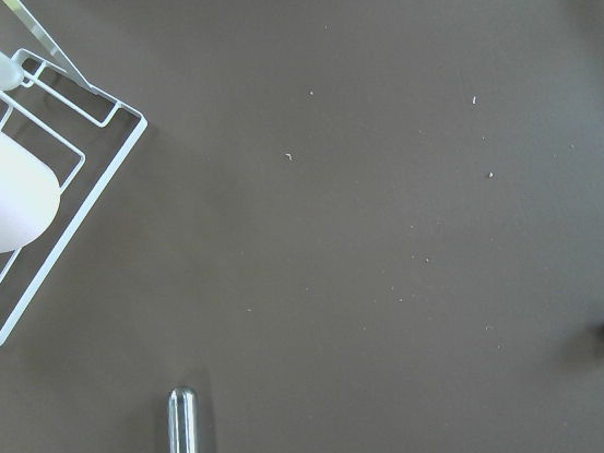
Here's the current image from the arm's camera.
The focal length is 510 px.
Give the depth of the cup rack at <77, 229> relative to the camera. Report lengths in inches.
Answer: 16.8in
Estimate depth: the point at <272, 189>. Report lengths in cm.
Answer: 44.1cm
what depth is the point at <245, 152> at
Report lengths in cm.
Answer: 44.6cm
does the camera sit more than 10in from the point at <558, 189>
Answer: yes
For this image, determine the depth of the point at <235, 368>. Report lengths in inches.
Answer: 16.1in
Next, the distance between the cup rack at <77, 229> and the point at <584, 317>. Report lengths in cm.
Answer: 43.4cm
